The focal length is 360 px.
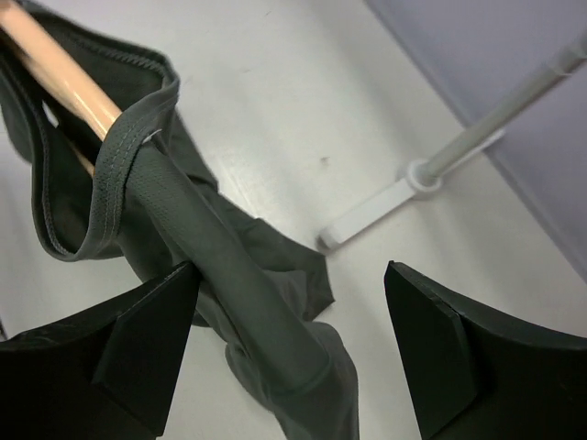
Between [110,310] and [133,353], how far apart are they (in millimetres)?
13

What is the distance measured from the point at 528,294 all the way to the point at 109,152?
58.3 cm

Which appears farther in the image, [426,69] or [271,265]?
[426,69]

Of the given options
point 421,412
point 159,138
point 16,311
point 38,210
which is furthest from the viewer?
point 16,311

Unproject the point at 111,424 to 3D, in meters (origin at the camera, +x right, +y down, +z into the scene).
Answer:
(-0.041, 0.047, 0.081)

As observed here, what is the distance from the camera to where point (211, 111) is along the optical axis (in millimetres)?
531

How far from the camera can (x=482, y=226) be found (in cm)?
54.6

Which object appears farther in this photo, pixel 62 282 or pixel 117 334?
pixel 62 282

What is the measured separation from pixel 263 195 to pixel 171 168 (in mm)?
362

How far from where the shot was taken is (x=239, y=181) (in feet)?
1.64

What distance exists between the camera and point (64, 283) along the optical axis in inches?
16.25

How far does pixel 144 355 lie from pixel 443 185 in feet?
1.79

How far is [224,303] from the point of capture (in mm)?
133

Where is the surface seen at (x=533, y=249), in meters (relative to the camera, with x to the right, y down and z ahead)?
(0.373, 0.048, 0.548)

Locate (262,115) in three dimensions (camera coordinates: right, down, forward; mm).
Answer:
(-41, -154, 544)

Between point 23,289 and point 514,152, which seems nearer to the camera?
point 23,289

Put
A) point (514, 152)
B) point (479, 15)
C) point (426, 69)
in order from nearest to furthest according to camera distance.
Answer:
point (479, 15), point (514, 152), point (426, 69)

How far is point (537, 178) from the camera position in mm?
570

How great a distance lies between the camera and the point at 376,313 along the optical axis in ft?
1.54

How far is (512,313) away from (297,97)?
0.45 meters

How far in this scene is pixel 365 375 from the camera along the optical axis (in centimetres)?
43.8

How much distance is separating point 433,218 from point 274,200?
238mm

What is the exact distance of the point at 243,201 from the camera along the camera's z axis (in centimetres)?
49.0
